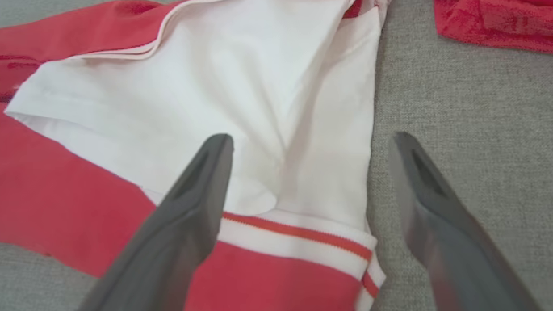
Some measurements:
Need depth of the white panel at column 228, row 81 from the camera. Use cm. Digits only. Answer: 17.9
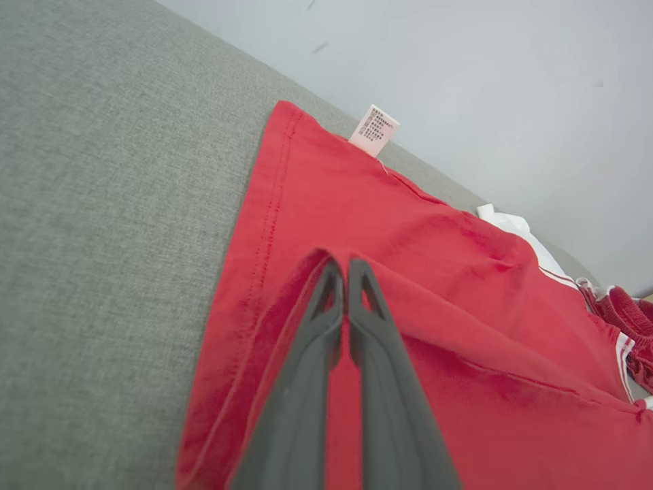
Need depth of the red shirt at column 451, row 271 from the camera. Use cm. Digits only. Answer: 22.1
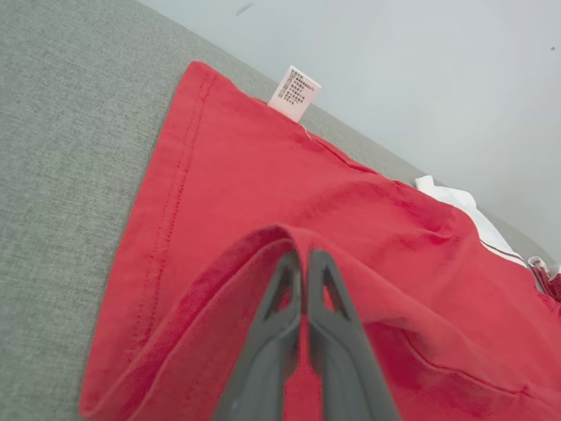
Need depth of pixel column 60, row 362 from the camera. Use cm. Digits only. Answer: 11.4
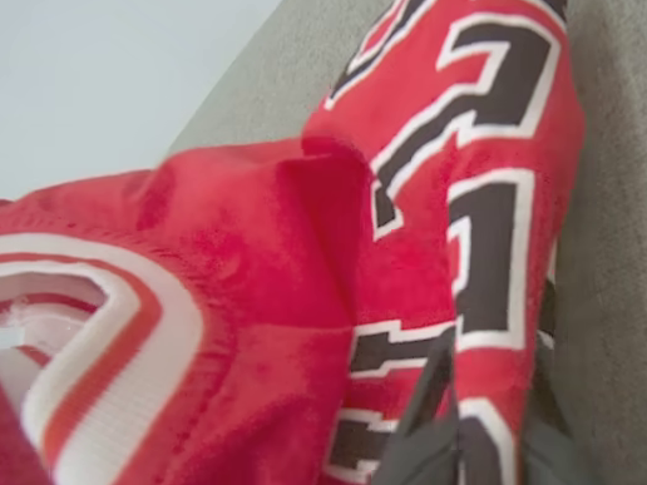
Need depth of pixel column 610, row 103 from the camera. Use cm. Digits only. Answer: 11.0
